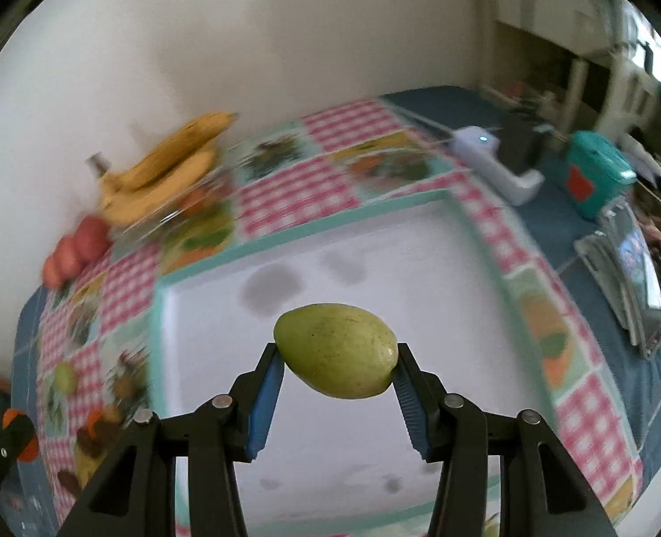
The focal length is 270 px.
### Assess if point x=227, y=139 is at a larger distance from the camera than point x=407, y=235.
yes

### What margin of depth does point x=400, y=96 have over point x=270, y=366, in centimetres? No need to be exact.
30 cm

### how far between point x=400, y=96 and point x=270, y=366
Measure in centimetres. No need to be exact.
46 cm

### If I drew a straight line from point x=227, y=139 to point x=291, y=342, how long would it be, in centimetres? No need to be exact.
40 cm

### Please report the distance between the lens and point x=349, y=249. Measure in centimetres. No need to be exact.
24 cm

### depth from camera for point x=291, y=342
Measure in centimetres. No need to be exact.
9 cm

### Tell me how far it is between point x=349, y=249 and point x=501, y=289. Measure in centimetres. No need to be exact.
14 cm

